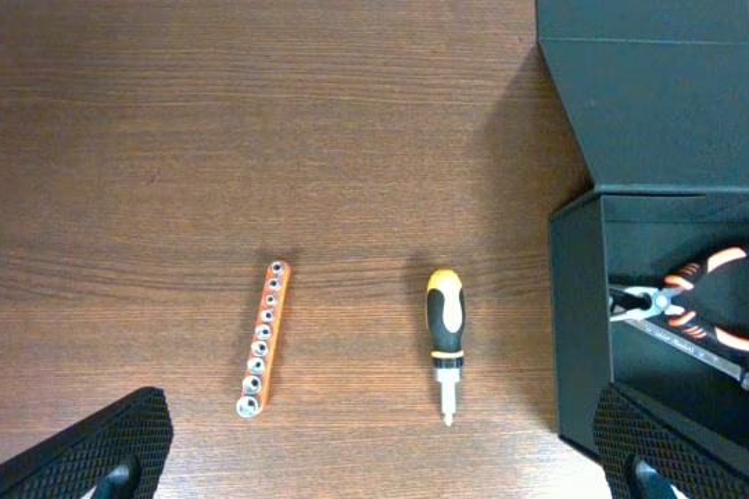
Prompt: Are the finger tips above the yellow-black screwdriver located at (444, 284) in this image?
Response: no

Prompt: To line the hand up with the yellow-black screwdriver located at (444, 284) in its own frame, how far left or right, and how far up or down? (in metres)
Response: 0.045 right; 0.103 down

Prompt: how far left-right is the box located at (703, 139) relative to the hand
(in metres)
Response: 0.239 right

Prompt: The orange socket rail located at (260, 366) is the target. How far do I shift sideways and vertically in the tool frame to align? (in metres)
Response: 0.096 left; 0.160 down

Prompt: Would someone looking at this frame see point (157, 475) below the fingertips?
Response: yes

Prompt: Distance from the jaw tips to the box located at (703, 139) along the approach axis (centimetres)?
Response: 26.8

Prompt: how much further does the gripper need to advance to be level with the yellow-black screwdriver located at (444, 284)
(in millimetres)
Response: 228

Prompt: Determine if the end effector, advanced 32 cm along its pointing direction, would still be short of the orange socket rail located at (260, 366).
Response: no

